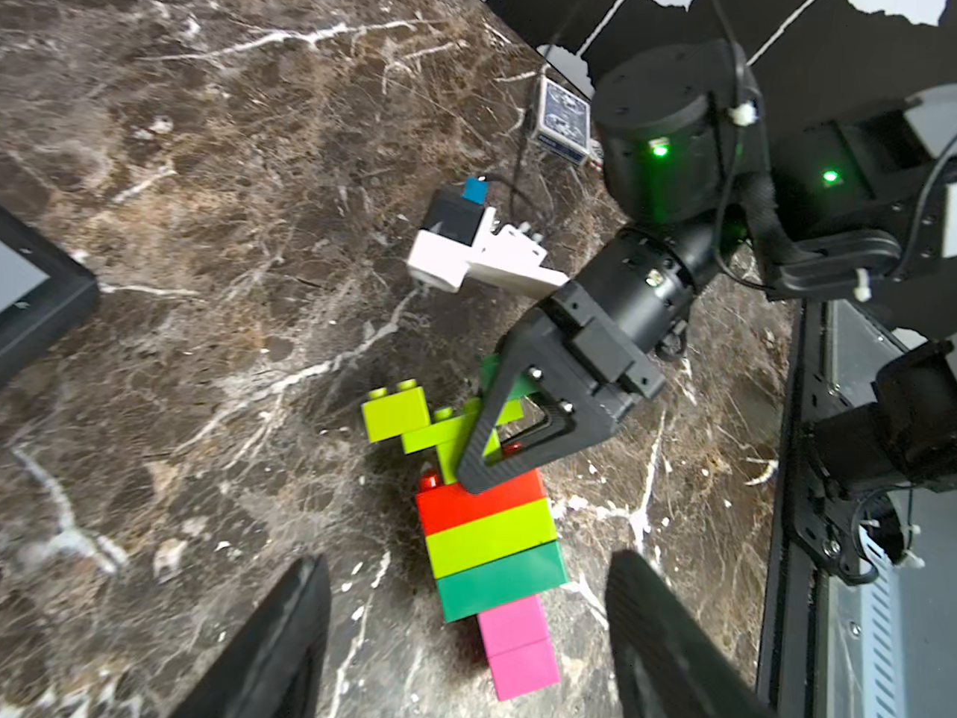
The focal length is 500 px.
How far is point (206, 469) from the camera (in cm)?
25.6
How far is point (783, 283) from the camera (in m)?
0.246
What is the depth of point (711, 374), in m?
0.475
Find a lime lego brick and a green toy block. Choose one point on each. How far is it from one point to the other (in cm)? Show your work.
Lime lego brick: at (514, 530), depth: about 25.3 cm
Green toy block: at (509, 579), depth: about 24.8 cm
Gap across the image: about 2.1 cm
Depth gap = 25.3 - 24.8 = 0.5 cm
Distance = sqrt(gap across the image^2 + depth gap^2) = sqrt(2.1^2 + 0.5^2) = 2.2 cm
